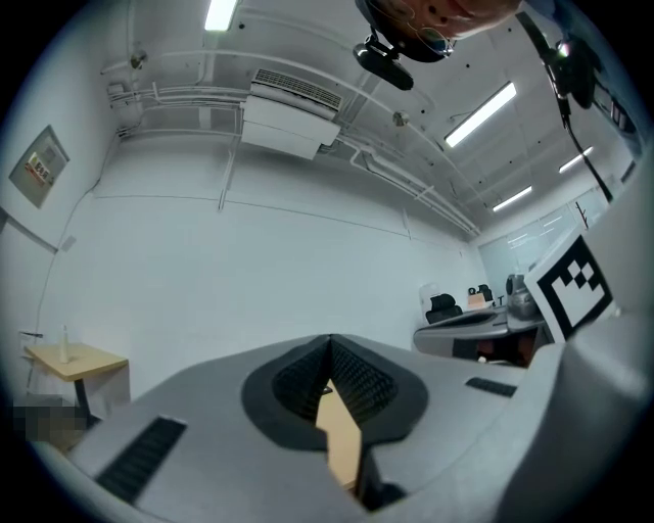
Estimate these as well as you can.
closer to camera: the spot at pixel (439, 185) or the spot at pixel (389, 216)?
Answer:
The spot at pixel (389, 216) is nearer the lens.
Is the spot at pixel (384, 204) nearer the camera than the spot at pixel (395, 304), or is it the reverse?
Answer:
The spot at pixel (395, 304), I think.
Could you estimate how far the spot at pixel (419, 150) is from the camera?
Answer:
1.83 metres, roughly.
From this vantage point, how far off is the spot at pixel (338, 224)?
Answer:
About 1.46 metres from the camera.
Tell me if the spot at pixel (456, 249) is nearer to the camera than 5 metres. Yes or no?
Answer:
Yes
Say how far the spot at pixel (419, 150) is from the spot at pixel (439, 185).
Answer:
~0.99 metres
